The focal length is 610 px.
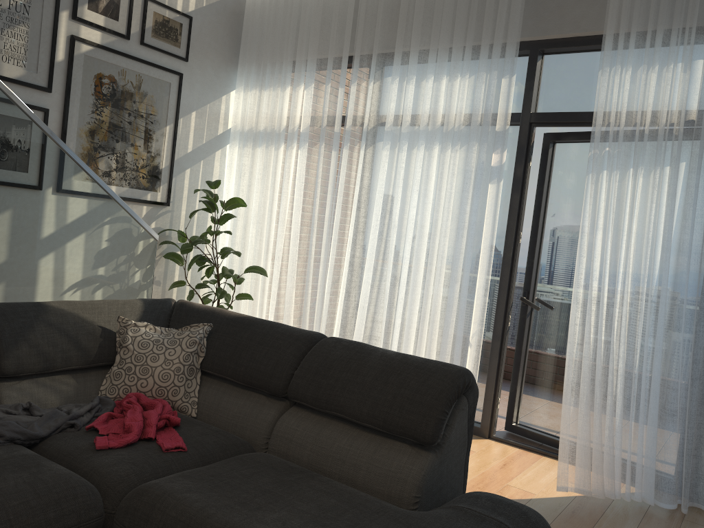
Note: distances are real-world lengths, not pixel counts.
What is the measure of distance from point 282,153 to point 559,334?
7.85 feet

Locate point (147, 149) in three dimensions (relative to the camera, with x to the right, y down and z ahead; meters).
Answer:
(-1.46, -0.82, 4.36)

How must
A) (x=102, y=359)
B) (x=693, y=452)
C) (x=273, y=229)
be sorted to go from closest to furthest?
1. (x=102, y=359)
2. (x=693, y=452)
3. (x=273, y=229)

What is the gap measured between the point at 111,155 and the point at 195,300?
4.42ft

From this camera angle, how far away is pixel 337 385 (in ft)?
7.34

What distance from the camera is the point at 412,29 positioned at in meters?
4.13

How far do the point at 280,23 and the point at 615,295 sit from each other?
3.16 meters

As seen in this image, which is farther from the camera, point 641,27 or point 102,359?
point 641,27

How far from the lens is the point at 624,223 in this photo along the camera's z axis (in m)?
3.27

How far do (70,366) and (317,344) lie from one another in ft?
3.18

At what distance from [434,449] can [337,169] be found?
2984 millimetres

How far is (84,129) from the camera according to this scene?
13.0 feet

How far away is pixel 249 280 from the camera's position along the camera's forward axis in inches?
187

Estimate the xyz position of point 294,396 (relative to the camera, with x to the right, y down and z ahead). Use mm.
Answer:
(-217, 501, 2307)

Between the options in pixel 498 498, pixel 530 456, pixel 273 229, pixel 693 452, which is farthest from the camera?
pixel 273 229

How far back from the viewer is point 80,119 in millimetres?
3927

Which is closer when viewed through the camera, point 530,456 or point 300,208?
point 530,456

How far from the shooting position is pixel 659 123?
10.2ft

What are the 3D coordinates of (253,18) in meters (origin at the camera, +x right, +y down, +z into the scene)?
(-0.77, -1.92, 4.77)

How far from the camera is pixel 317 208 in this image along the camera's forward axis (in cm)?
438

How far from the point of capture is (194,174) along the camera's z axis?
4748mm

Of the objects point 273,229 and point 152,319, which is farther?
point 273,229

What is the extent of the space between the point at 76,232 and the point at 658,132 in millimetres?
2888
